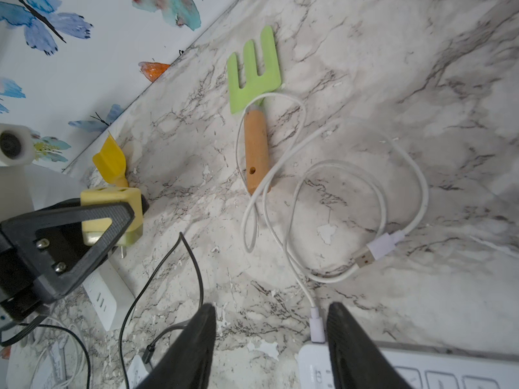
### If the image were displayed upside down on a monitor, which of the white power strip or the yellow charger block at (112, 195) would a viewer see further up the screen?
the white power strip

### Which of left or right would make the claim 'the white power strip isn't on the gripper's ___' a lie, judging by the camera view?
left

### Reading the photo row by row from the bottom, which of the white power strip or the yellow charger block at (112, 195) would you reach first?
the white power strip

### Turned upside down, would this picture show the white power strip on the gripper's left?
no

